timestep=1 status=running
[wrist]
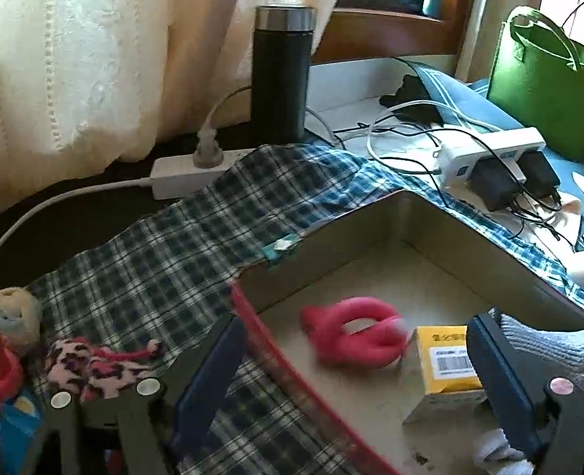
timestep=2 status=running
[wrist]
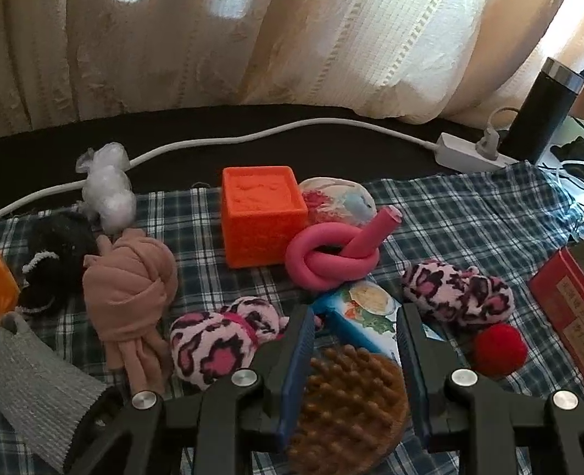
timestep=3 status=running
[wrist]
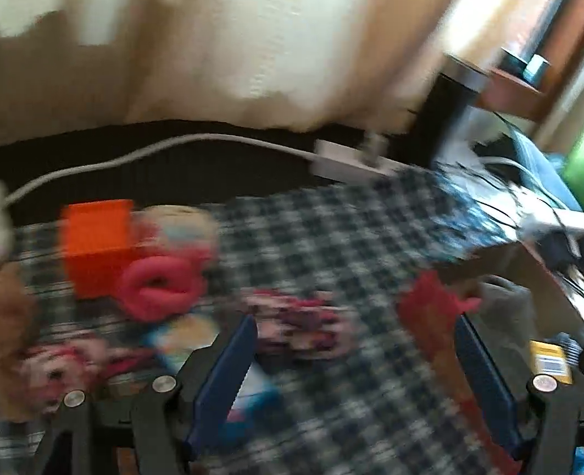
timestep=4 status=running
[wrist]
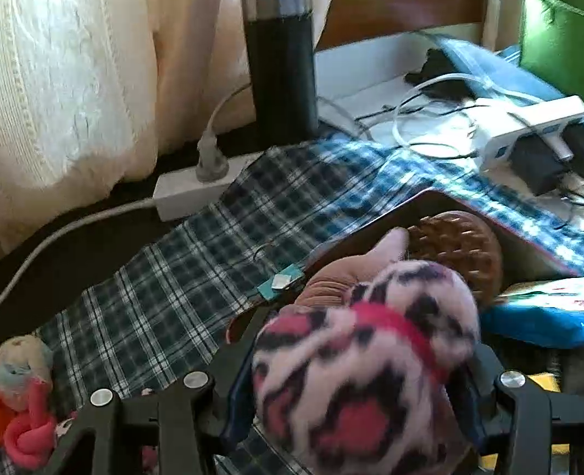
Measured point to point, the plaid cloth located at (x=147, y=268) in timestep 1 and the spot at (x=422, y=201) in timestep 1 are 24.1 cm apart.
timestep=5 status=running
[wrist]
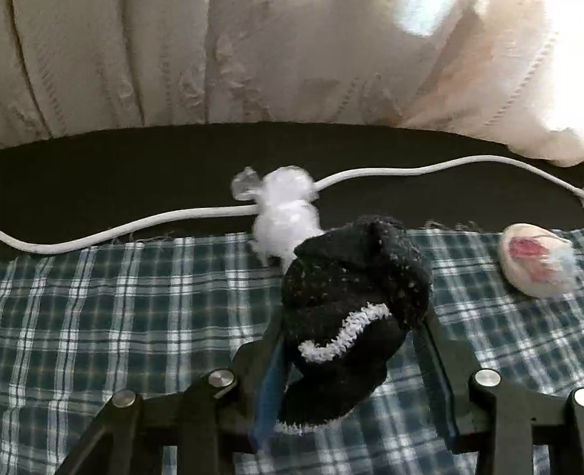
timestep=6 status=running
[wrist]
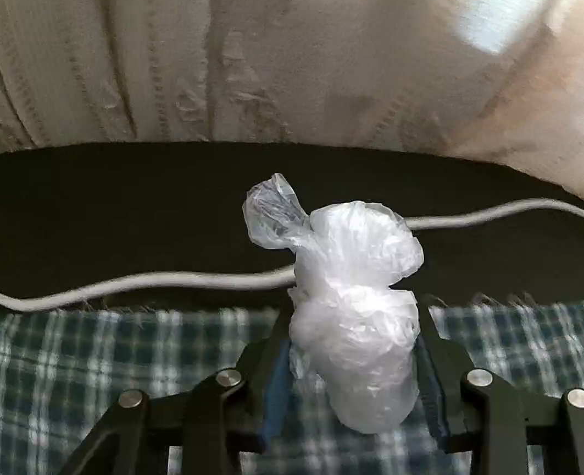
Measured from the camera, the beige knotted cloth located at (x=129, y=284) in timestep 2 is 15.7 cm away.
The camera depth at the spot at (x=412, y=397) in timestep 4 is 6.9 cm.
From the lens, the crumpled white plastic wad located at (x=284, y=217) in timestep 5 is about 20.0 cm away.
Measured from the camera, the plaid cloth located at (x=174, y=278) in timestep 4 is 26.8 cm away.
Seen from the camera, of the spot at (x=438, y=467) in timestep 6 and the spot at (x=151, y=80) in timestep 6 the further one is the spot at (x=151, y=80) in timestep 6.
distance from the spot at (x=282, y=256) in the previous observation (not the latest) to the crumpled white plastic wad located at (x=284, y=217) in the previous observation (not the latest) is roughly 2.3 cm
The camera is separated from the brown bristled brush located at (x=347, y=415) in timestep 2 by 13.3 cm.
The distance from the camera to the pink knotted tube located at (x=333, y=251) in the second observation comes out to 22.9 cm.
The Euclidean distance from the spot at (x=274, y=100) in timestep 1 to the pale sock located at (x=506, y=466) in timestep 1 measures 39.0 cm.
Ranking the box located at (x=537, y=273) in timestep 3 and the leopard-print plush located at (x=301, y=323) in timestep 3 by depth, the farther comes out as the box.
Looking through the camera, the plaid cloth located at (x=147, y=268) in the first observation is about 27.6 cm away.
